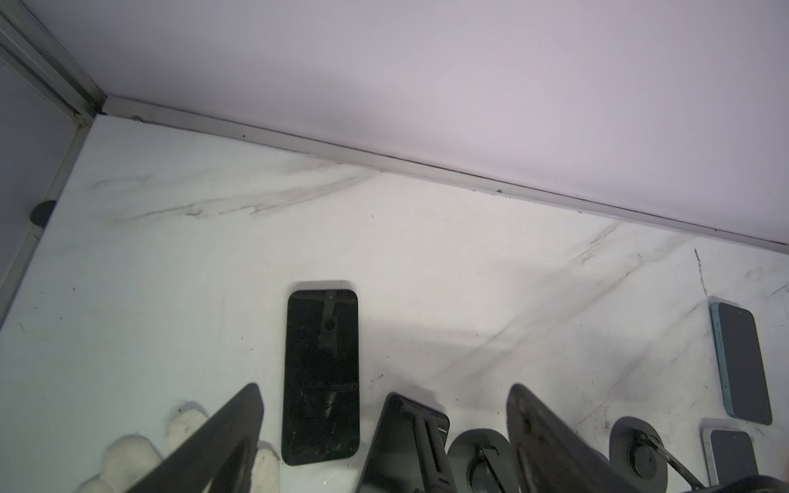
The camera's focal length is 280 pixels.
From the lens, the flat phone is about 10.8 inches away.
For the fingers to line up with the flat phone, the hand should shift 2.6 inches to the left.
